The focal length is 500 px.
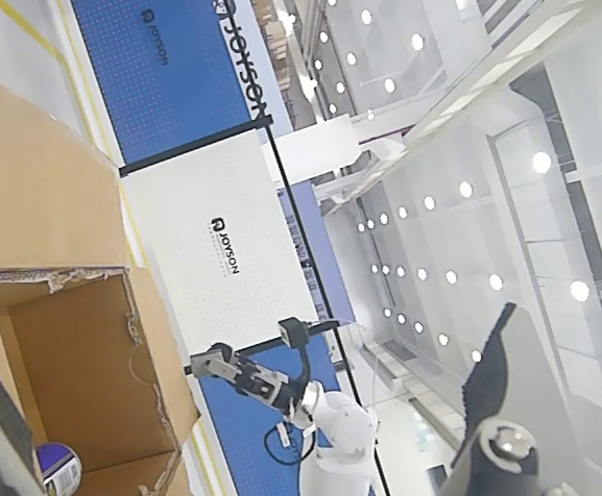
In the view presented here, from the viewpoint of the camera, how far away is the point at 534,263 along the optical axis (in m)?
6.007

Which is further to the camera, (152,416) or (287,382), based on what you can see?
(287,382)

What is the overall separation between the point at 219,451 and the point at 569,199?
4385mm

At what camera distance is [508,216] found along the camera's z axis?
19.841 ft

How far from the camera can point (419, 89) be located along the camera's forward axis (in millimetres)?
6645

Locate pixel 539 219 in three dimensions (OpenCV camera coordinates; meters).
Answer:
(2.641, -0.312, 5.844)

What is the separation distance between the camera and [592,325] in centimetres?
546.7

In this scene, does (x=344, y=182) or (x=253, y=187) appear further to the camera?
(x=344, y=182)

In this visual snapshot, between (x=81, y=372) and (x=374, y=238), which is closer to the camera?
(x=81, y=372)

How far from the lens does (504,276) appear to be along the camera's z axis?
258.88 inches

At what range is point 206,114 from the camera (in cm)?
323.0

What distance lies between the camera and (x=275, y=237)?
10.534ft

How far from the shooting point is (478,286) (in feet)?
22.835

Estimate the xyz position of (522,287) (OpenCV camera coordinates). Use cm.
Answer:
(264.9, 47.6, 626.0)

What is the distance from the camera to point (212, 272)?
323.6 centimetres

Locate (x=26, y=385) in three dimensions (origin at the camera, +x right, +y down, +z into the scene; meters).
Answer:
(-0.324, 0.161, 0.548)

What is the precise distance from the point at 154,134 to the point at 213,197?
570mm

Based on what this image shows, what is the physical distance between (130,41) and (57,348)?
3.175m

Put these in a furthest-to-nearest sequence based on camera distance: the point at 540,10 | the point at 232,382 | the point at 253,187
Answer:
the point at 540,10, the point at 253,187, the point at 232,382

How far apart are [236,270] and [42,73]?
1.606 m

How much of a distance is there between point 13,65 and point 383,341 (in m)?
6.149

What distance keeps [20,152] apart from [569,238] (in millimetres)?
5986

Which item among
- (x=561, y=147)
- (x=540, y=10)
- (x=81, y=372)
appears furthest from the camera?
(x=561, y=147)
